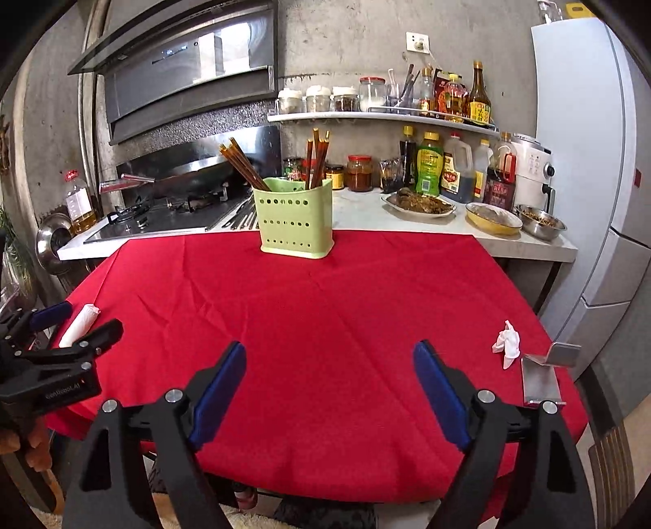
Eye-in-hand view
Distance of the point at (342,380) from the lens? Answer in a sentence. Measured from the camera, the point at (342,380) is 25.7 centimeters away.
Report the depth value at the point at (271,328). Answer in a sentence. The camera is separated from the point at (271,328) by 32.3 centimeters.
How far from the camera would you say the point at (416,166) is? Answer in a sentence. Looking through the camera, the point at (416,166) is about 82.5 centimeters away.
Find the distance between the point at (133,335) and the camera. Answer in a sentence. The point at (133,335) sits 29.7 centimeters from the camera.
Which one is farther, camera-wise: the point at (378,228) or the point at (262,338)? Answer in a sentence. Of the point at (378,228) and the point at (262,338), the camera is farther from the point at (378,228).
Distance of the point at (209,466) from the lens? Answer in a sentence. The camera is separated from the point at (209,466) by 16.7 centimeters.
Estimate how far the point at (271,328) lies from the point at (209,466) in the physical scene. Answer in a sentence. The estimated distance from the point at (271,328) to the point at (209,466) is 19.5 centimeters.
